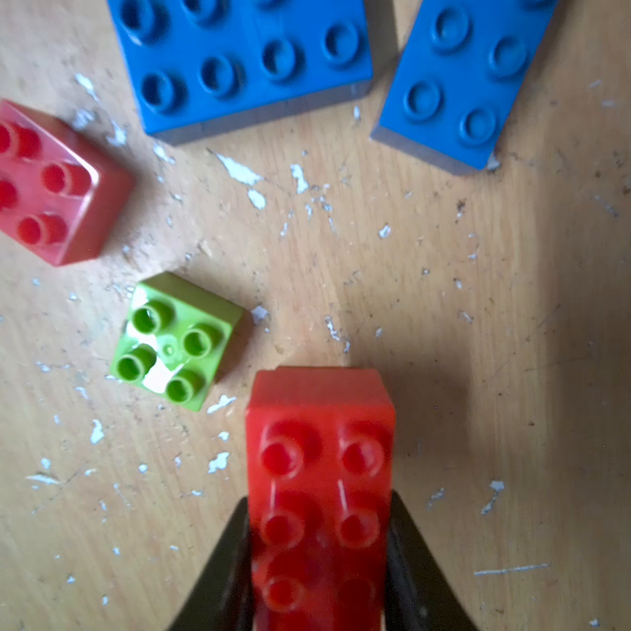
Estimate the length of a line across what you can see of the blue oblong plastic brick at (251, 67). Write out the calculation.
True span ~ 6.4 cm
Edges: (126, 67), (372, 67)
Span in the image = 372 - 126 = 246 px
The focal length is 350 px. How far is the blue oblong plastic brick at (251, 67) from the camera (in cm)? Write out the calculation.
Distance from the camera = focal length * true span / span in the image = 350 * 6.4 / 246 = 9.1 cm
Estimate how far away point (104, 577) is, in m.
0.160
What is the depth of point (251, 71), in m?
0.091
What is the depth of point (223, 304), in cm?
12.2
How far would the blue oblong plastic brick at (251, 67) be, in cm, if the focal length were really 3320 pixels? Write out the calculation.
Distance from the camera = focal length * true span / span in the image = 3320 * 6.4 / 246 = 86.4 cm
